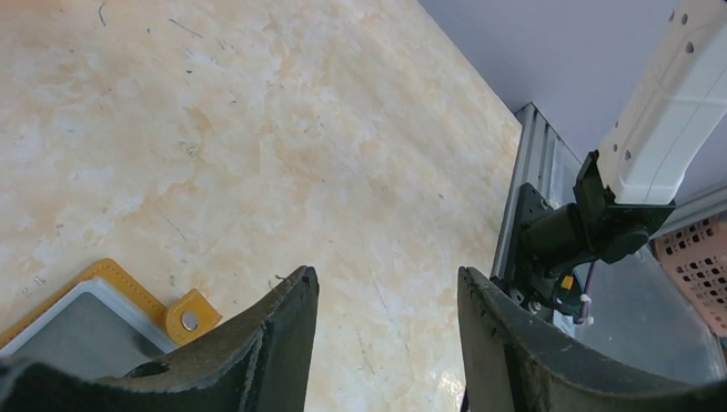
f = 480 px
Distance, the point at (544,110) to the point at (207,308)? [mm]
665

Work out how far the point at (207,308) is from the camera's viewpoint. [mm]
244

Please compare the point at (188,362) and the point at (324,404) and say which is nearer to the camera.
point at (188,362)

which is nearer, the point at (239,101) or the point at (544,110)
point at (239,101)

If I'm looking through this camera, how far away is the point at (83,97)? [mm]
273

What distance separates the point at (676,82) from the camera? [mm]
313

